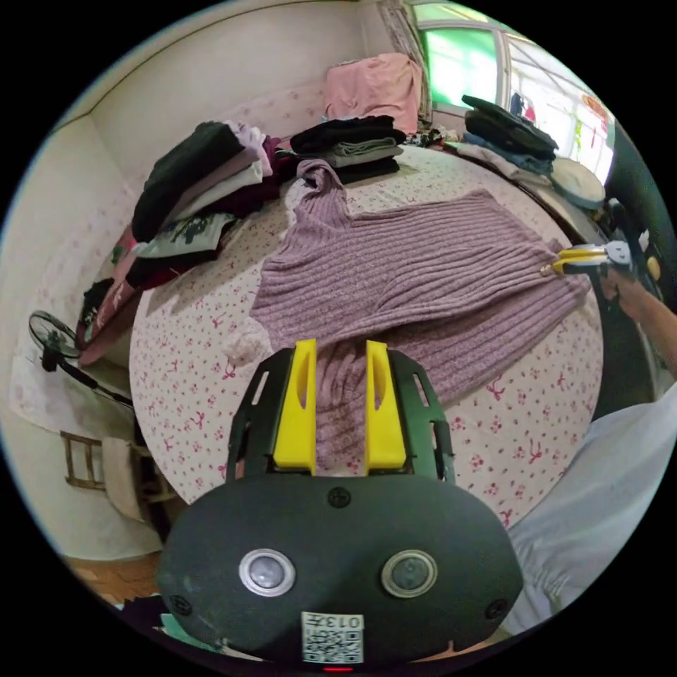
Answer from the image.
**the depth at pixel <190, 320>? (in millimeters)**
About 300mm.

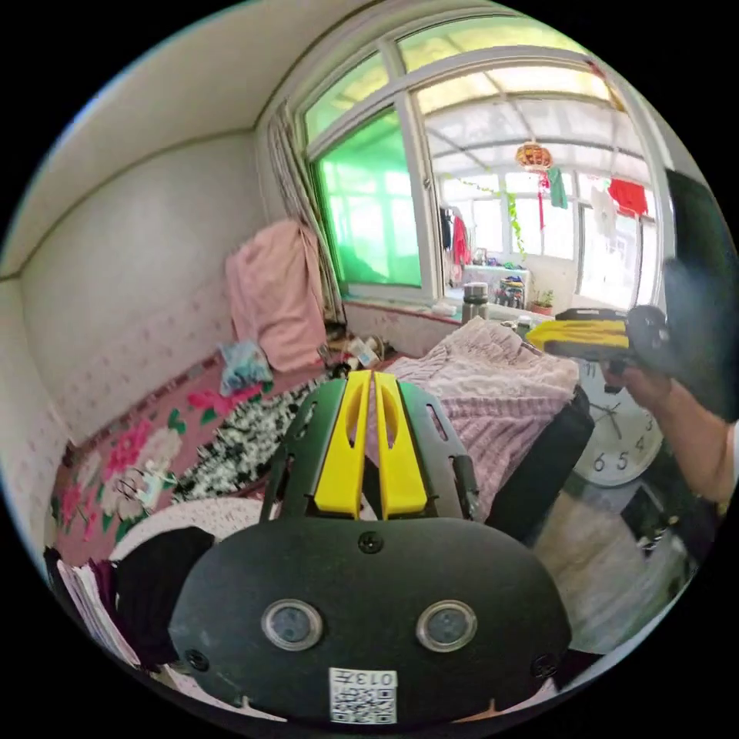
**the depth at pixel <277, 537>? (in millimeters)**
About 44mm.

